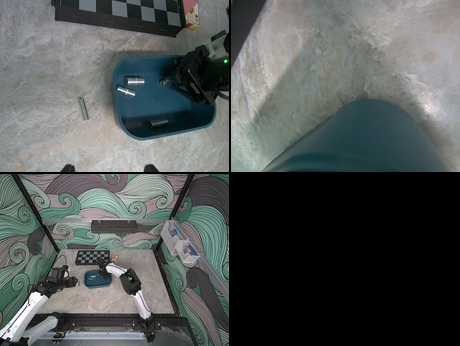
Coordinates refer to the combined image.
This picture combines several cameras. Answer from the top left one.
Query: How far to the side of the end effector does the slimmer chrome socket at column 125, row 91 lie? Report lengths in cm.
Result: 4.0 cm right
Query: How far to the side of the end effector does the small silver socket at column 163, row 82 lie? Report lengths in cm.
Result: 14.6 cm right
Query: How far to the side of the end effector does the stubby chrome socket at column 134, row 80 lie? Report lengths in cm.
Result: 6.3 cm right
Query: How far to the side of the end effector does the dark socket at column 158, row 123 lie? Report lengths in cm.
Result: 12.1 cm right
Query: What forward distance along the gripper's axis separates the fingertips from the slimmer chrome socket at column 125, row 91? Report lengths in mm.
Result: ~213 mm
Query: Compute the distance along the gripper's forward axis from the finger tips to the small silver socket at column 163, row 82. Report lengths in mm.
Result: ~250 mm
